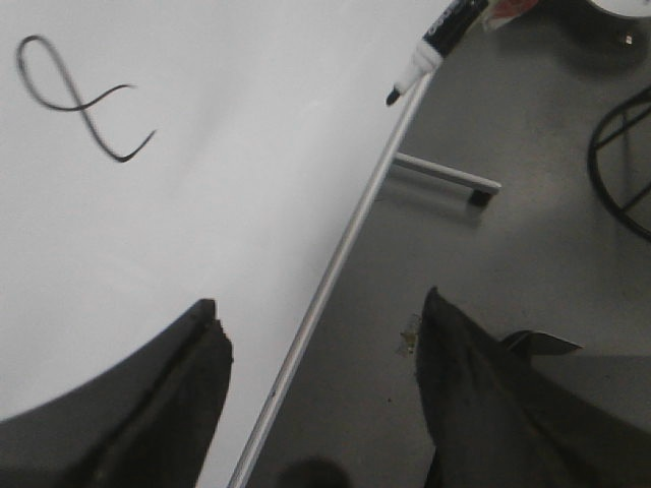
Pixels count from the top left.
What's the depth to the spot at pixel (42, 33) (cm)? About 28.4 cm from the camera.
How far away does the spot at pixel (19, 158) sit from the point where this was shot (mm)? 279 mm.
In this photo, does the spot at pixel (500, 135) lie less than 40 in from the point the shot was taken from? no
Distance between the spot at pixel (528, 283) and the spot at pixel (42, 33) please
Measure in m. Close to 1.108 m.
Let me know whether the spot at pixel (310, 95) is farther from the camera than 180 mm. yes
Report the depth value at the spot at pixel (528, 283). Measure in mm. I'd estimate 1161 mm.
